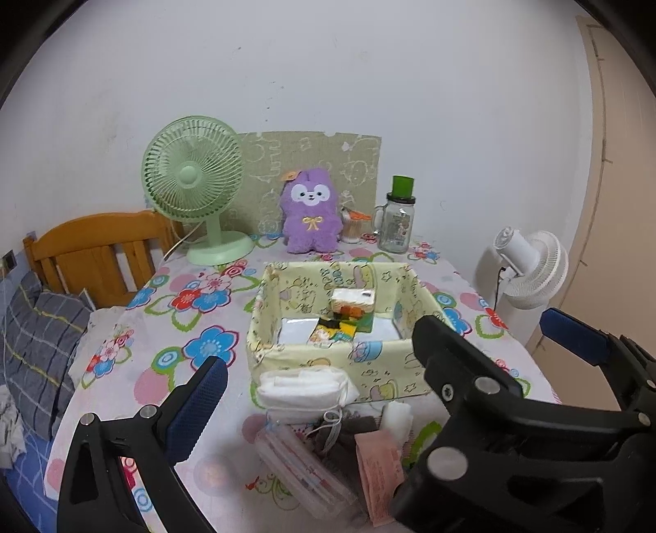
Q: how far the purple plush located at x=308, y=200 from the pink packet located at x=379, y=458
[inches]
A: Around 20.3 inches, point to point.
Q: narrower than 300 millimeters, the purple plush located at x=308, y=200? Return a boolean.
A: True
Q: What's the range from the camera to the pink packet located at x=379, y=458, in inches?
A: Approximately 7.0 inches.
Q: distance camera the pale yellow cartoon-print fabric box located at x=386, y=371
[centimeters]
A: Depth: 22.5 centimeters.
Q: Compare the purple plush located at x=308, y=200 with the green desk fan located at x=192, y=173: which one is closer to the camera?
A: the green desk fan
